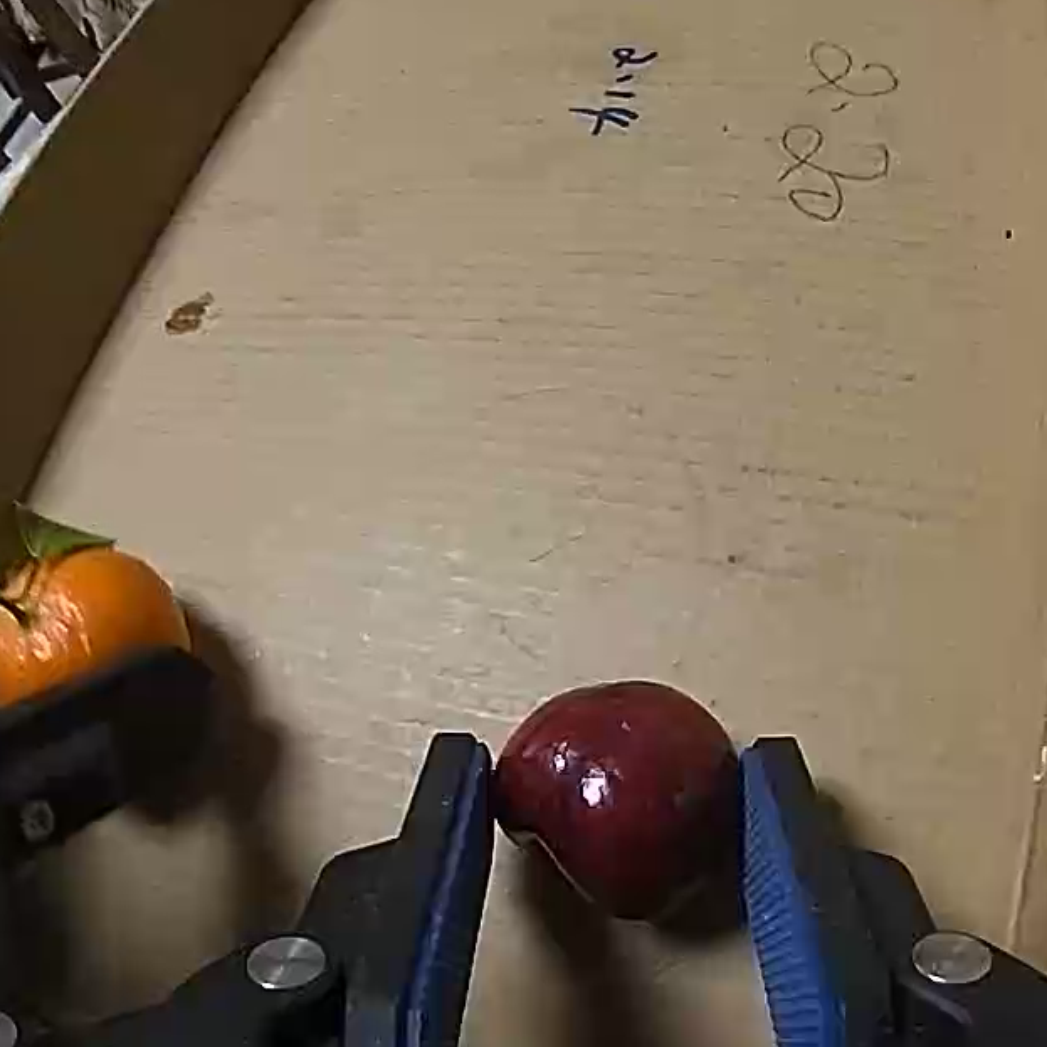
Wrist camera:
In the wrist camera image, does the dark red apple need to be moved right or left to be at the orange near (74, 612)?
Answer:
left
From this view, does the dark red apple appear narrower than 59 millimeters? (yes/no)
Answer:
yes
Picture-wise, is the dark red apple up or down from the orange near (74, 612)?
Answer:
down
